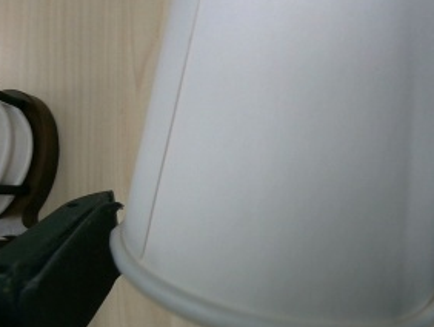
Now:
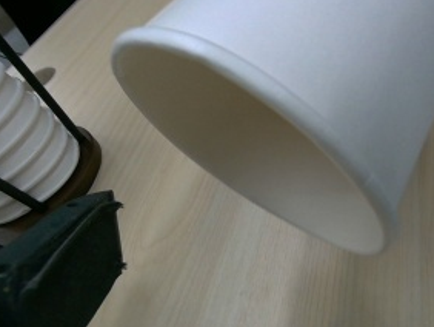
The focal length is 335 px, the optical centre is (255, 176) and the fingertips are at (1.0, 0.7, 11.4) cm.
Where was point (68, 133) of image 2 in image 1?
[3, 104]
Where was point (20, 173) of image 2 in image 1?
out of view
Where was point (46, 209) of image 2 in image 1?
[29, 189]
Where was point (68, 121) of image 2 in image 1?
out of view
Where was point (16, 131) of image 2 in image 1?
out of view
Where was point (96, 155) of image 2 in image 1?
[45, 115]
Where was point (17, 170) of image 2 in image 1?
out of view
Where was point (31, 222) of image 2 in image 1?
[22, 205]
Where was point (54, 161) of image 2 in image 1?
[8, 142]
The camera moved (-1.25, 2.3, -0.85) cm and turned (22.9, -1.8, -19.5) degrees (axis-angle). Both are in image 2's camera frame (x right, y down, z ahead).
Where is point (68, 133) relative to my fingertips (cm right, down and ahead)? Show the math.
Match in image 1: (3, 104)
Lens distortion: small
With the camera's turn undone = (3, 104) rotated by (-22.9, 1.8, 19.5) degrees = (45, 164)
Disparity in y = 164 − 133 = 31 px
Pixels from centre = 164 − 176 = -12 px
Depth = (focal length × move down − pixels from centre × move ahead) ÷ disparity = (335 × 2.3 − (-12) × (-0.85)) ÷ 31 = (770.5 − 10.2) ÷ 31 = 760.3 ÷ 31 = 24.5 cm
Right of the camera = (x − centre x) × depth ÷ focal length = (68 − 255) × 24.5 ÷ 335 = -13.7 cm
Down from the camera = (y − centre y) × depth ÷ focal length = (133 − 176) × 24.5 ÷ 335 = -3.1 cm
From the fingertips = (right, down, depth) − fingertips = (-13.7, -3.1, 24.5) − (1.0, 0.7, 11.4) = (-14.7, -3.8, 13.1) cm
Between the fingers? no
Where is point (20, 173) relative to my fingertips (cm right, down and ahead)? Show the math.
Match in image 1: out of view, so can't triangulate
Depth ≈ 21.0 cm
Right of the camera ≈ -14.9 cm
Down from the camera ≈ -0.2 cm
From the fingertips = (right, down, depth) − fingertips = (-14.9, -0.2, 21.0) − (1.0, 0.7, 11.4) = (-15.9, -0.9, 9.6) cm
Between the fingers? no
